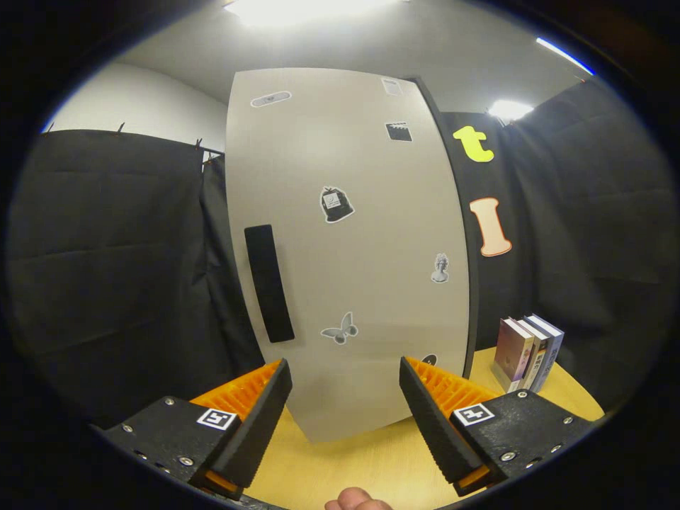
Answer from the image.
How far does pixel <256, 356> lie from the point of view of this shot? 38.1in or so.
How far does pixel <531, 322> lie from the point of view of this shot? 17.1in or so.
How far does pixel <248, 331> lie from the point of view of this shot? 38.8in or so.
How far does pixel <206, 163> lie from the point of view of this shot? 44.8in or so.
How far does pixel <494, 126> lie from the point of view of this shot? 33.6in or so.
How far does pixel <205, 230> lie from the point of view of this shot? 40.7in or so.
